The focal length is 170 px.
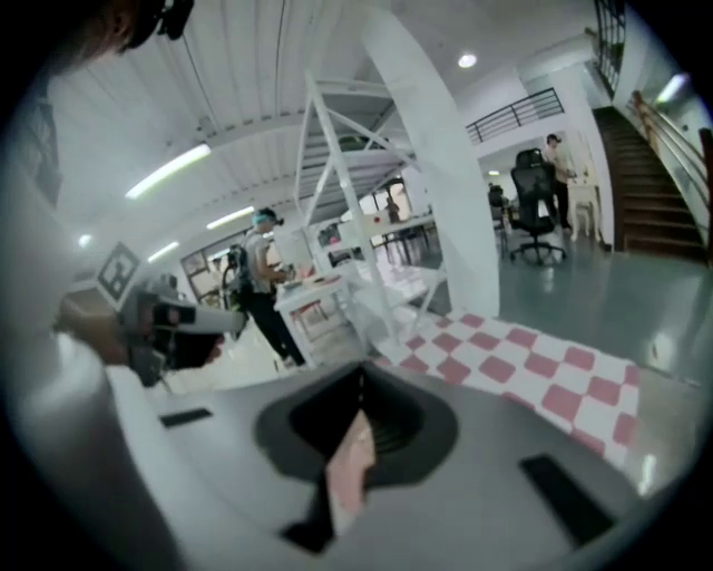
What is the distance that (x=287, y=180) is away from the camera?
3.29m

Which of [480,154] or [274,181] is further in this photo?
[480,154]

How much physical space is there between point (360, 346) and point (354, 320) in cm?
41.0

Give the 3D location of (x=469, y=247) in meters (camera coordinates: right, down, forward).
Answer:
(0.557, -0.174, 0.772)

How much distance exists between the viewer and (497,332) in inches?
16.32

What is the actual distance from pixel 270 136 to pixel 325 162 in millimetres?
1416

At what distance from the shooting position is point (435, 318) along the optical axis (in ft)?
4.46

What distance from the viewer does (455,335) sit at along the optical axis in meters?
0.49

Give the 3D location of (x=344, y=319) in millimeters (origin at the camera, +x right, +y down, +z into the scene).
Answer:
(-222, 505, 2135)

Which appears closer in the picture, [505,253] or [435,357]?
[435,357]

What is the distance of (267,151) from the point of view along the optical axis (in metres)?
2.13

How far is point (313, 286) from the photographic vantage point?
138.8 cm

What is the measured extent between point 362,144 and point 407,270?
1.02 m

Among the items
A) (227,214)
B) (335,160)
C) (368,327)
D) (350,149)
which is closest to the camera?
(335,160)

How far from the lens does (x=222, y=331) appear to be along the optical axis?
0.499 ft

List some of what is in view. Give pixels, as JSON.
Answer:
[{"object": "checked cloth", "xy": [536, 364]}]

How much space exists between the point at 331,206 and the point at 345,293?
3.241 ft

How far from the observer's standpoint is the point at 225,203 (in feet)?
9.30
